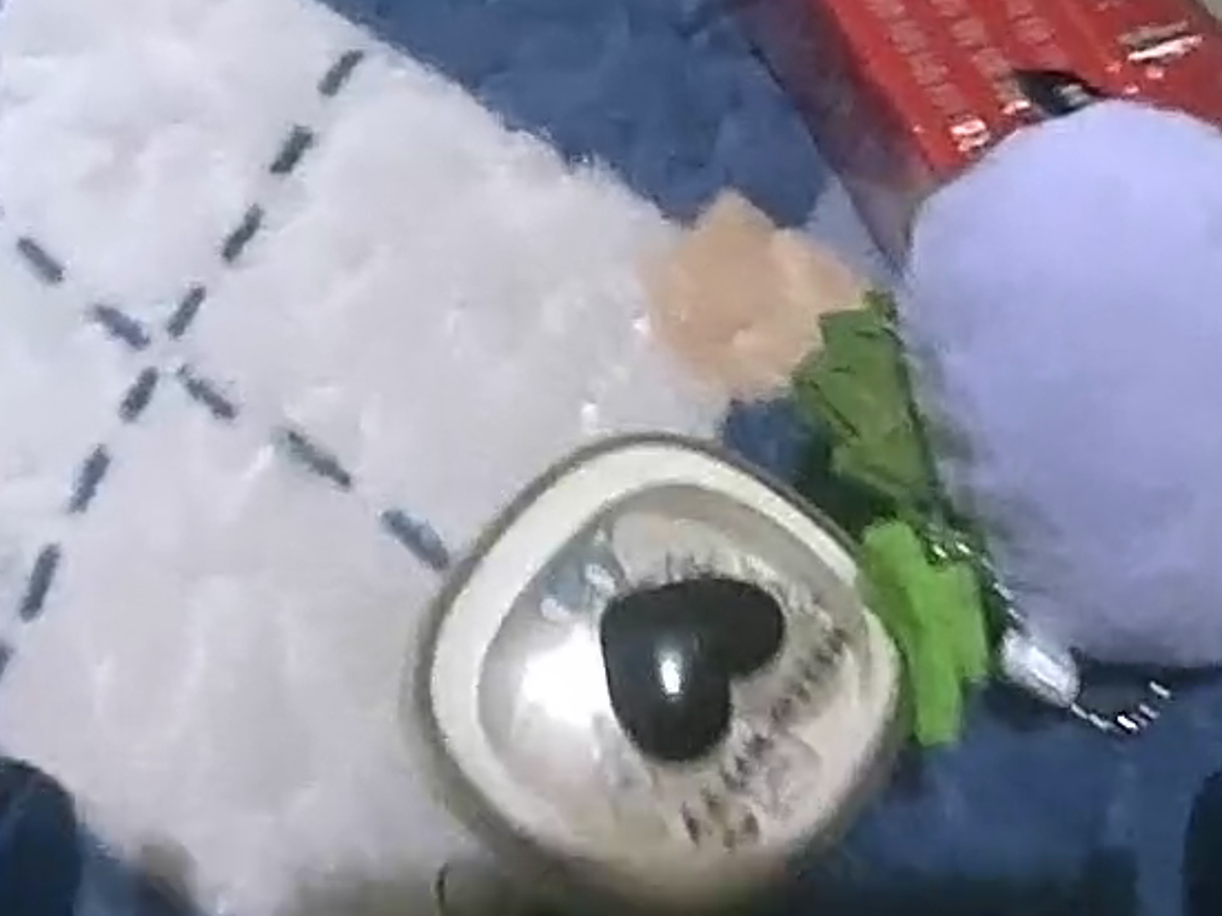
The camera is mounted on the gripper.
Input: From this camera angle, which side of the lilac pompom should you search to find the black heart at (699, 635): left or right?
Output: Left.
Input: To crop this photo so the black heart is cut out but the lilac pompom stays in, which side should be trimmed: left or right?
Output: Left.
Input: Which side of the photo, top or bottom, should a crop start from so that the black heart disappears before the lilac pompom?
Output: Bottom.
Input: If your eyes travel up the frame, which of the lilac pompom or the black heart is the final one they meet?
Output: The lilac pompom.
